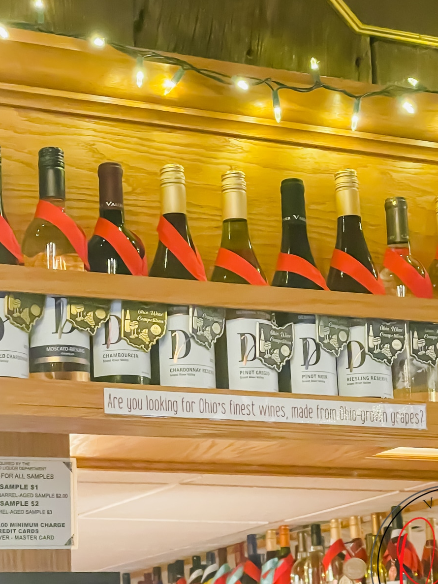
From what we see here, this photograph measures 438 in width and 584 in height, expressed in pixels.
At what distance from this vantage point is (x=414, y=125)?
1.88m

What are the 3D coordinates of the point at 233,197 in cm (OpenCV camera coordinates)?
(2, -15, 163)

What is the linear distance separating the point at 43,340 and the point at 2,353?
7cm

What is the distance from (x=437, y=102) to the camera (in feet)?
6.02

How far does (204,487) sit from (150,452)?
35 cm

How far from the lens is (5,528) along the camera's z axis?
1.46 m

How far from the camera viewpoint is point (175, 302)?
1.45m

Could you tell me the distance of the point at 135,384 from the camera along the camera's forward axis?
55.7 inches

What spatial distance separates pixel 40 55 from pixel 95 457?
617mm

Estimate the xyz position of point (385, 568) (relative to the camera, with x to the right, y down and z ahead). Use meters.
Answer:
(0.38, 0.63, 2.39)

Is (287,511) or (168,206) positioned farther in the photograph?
(287,511)

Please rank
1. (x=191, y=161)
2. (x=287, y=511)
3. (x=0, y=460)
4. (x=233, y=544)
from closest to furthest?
(x=0, y=460), (x=191, y=161), (x=287, y=511), (x=233, y=544)

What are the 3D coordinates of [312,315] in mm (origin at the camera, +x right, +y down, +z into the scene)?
(138, 35, 1545)

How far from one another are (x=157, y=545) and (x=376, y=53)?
1508 mm

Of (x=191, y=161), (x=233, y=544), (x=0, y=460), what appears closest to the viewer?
(x=0, y=460)

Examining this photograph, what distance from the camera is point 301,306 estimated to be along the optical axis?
1.52m

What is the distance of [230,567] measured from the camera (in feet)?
9.77

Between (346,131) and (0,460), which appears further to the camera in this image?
(346,131)

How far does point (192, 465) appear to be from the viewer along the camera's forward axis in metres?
1.71

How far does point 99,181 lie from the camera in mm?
1604

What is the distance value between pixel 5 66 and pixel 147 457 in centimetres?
64

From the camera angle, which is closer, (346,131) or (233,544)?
(346,131)

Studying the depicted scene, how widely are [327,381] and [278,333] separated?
0.10 metres
